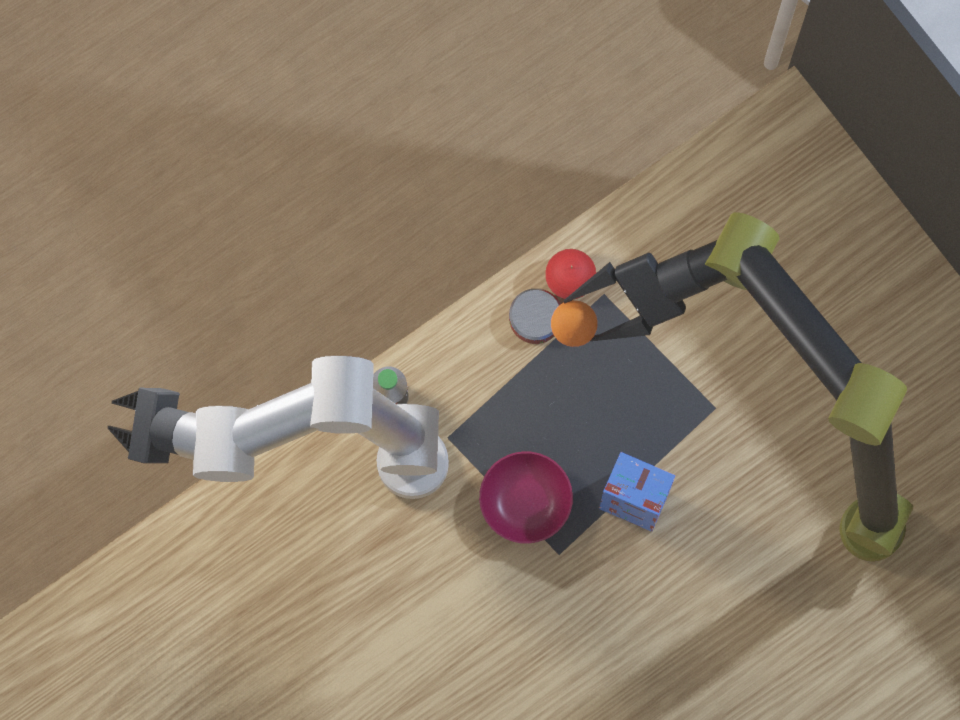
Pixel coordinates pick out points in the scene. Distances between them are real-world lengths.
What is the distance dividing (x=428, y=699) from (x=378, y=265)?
1.25 m

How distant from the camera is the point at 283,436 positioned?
12.521 feet

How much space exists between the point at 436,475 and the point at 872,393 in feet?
3.00

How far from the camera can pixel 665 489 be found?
413.7 cm

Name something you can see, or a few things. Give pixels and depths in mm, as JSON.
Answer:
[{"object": "bottle", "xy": [391, 384], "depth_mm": 4192}, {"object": "box", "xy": [636, 491], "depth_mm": 4136}]

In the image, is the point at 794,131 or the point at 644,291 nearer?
the point at 644,291

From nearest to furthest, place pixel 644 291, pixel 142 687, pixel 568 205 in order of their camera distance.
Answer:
pixel 644 291 < pixel 142 687 < pixel 568 205

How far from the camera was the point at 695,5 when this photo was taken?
17.571ft

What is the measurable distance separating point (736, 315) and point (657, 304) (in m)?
0.48

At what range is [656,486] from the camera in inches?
162.91

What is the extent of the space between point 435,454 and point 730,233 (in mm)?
598

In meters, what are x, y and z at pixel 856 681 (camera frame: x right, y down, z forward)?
(0.584, 0.498, 4.223)

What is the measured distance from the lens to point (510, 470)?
14.058 ft

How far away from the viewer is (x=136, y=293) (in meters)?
5.23

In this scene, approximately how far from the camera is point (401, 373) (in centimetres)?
423.4

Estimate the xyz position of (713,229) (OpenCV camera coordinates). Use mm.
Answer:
(376, -210, 4388)

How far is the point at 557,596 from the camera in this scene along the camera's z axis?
4254 millimetres

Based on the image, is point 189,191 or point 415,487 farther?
point 189,191
